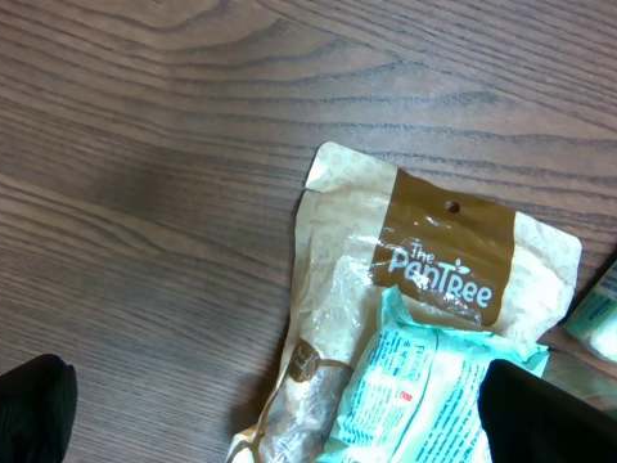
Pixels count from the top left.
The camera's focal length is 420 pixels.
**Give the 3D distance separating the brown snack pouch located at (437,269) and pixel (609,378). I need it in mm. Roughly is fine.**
146 mm

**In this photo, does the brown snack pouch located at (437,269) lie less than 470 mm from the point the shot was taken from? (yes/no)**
yes

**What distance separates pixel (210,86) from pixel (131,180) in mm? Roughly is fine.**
66 mm

